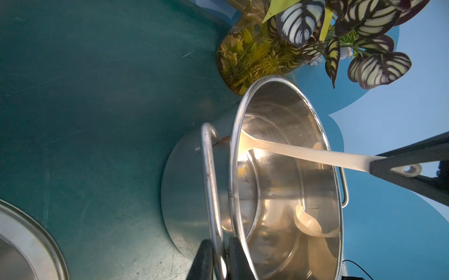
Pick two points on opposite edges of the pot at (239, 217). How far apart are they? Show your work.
Actual span ≈ 28.1 cm
Opposite edges: (162, 177), (337, 177)
Span in the image = 337 - 162 = 175 px
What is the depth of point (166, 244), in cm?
22.8
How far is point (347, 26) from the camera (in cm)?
20.2
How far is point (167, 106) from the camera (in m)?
0.27
